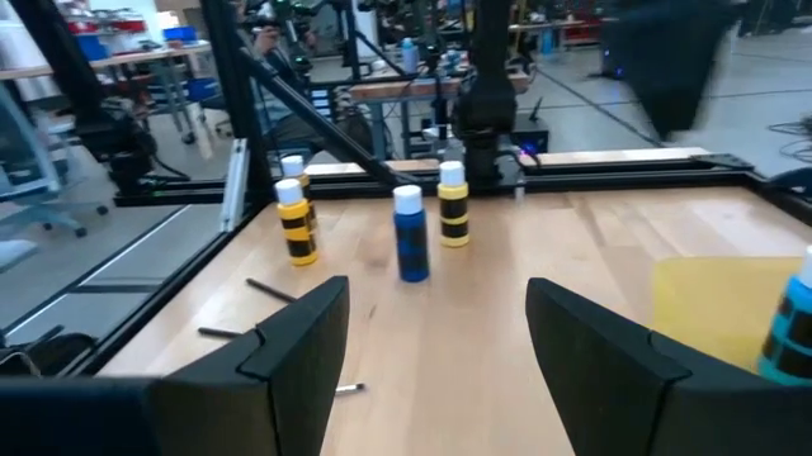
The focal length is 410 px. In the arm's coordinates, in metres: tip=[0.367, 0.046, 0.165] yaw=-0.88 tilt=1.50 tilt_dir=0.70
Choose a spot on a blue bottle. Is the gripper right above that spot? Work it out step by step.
Blue bottle: pixel (410, 214)
Going straight down, the gripper lands: below the picture
Offset right in the picture ≈ -0.016 m
Offset up in the picture ≈ 0.283 m
Picture right, in the arm's axes = (cos(yaw), sin(yaw)) = (cos(-0.88), sin(-0.88)) = (0.637, -0.771)
Picture up, in the arm's axes = (-sin(yaw), cos(yaw)) = (0.771, 0.637)
Move = offset right · picture right + offset up · picture up = -0.016 · (0.637, -0.771) + 0.283 · (0.771, 0.637) = (0.208, 0.193) m
Goal = tip + move = (0.367, 0.046) + (0.208, 0.193) = (0.575, 0.239) m
Length of the move = √(0.208² + 0.193²) = 0.284 m
Lined up (within 0.02 m)? 0.284 ≥ 0.02, so no
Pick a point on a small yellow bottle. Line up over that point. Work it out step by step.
Small yellow bottle: pixel (292, 207)
Going straight down, the gripper lands: below the picture
Offset right in the picture ≈ -0.149 m
Offset up in the picture ≈ 0.339 m
Picture right, in the arm's axes = (cos(yaw), sin(yaw)) = (cos(-0.88), sin(-0.88)) = (0.637, -0.771)
Picture up, in the arm's axes = (-sin(yaw), cos(yaw)) = (0.771, 0.637)
Move = offset right · picture right + offset up · picture up = -0.149 · (0.637, -0.771) + 0.339 · (0.771, 0.637) = (0.166, 0.331) m
Goal = tip + move = (0.367, 0.046) + (0.166, 0.331) = (0.533, 0.377) m
Length of the move = √(0.166² + 0.331²) = 0.370 m
Lined up before the move (within 0.02 m)? 0.370 ≥ 0.02, so no
